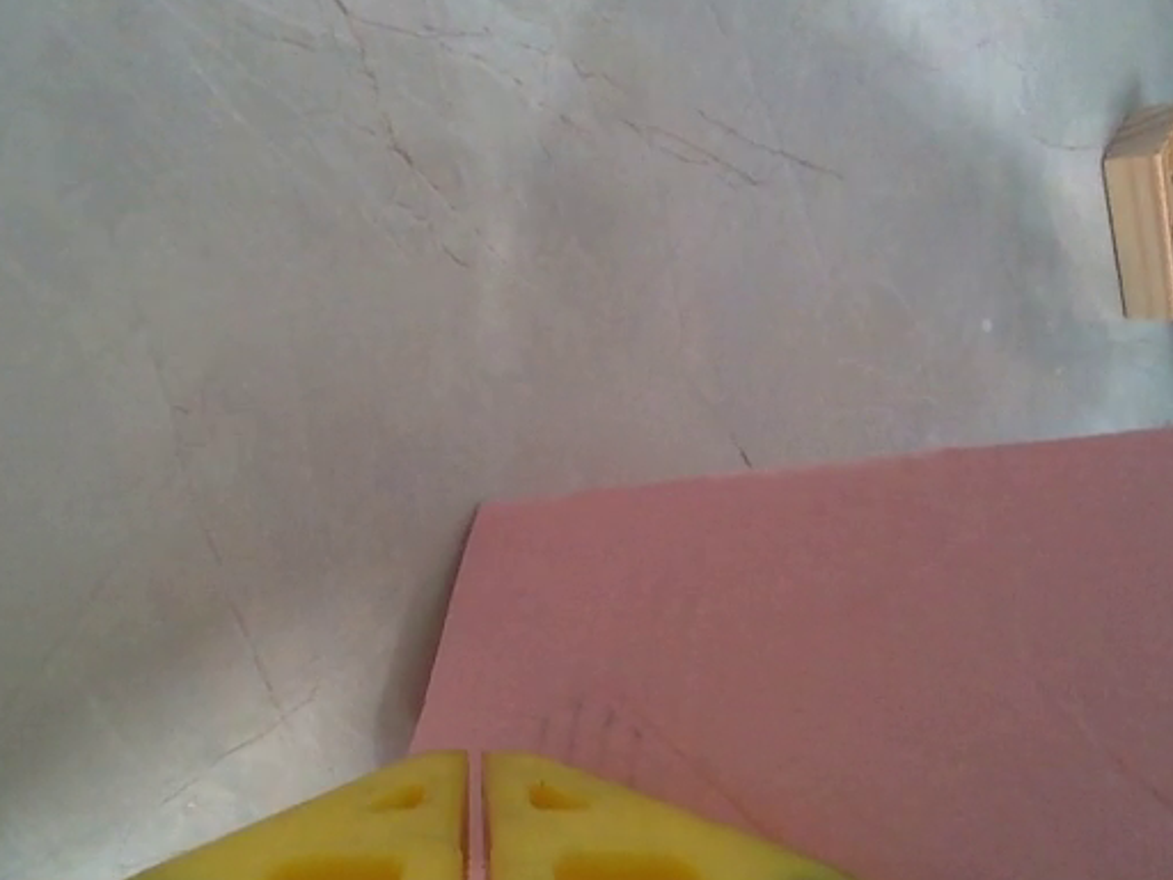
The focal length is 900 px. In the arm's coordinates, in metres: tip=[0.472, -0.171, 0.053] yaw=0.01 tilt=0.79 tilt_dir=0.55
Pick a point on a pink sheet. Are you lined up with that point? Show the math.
Pink sheet: at (926, 668)
Going straight down, the gripper lands at: (325, 720)
Gap right in the picture ~ 0.018 m
Gap up in the picture ~ 0.019 m
Picture right, in the arm's axes = (cos(yaw), sin(yaw)) = (cos(0.01), sin(0.01)) = (1.000, 0.010)
Picture up, in the arm's axes = (-sin(yaw), cos(yaw)) = (-0.010, 1.000)
Move = gap right * picture right + gap up * picture up = 0.018 * (1.000, 0.010) + 0.019 * (-0.010, 1.000) = (0.018, 0.019) m
Goal = tip + move = (0.472, -0.171) + (0.018, 0.019) = (0.490, -0.152) m
Distance to move = sqrt(0.018**2 + 0.019**2) = 0.026 m
Lined up (within 0.02 m)? 0.026 >= 0.02, so no
